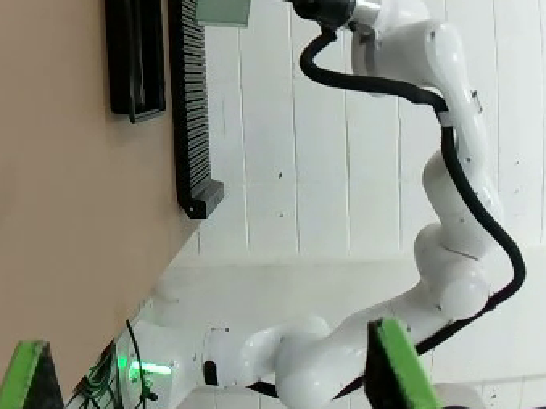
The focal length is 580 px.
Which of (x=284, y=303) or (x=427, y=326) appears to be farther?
(x=284, y=303)

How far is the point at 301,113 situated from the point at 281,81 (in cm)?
13.7

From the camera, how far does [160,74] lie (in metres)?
0.729

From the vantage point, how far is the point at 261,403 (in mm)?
2296

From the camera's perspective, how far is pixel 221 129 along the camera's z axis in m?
2.095

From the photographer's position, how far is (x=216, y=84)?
2.066 meters

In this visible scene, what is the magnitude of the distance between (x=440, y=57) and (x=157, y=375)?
0.742 meters

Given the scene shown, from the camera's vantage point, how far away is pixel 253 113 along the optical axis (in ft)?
6.801

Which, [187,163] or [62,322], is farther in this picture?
[187,163]

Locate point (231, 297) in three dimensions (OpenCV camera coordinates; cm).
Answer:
(-15.6, 35.3, 219.2)

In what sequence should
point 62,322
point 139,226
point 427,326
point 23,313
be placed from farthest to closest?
point 427,326 > point 139,226 > point 62,322 > point 23,313

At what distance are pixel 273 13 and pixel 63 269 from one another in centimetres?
168.6

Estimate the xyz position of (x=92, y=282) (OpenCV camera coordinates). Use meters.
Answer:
(-0.182, 0.081, 0.569)

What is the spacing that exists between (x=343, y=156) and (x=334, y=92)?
23.3 centimetres

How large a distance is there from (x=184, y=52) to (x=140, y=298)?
1.284 ft

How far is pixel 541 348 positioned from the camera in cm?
209.9

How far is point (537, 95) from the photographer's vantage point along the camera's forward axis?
197.0 cm

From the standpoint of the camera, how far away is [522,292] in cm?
208.4

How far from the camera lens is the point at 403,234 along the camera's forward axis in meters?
2.113

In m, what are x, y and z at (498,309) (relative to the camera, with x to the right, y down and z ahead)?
(0.867, 0.412, 2.106)

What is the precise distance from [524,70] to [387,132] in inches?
22.34

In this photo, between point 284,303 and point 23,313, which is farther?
point 284,303

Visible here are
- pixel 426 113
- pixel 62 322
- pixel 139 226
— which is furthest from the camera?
pixel 426 113
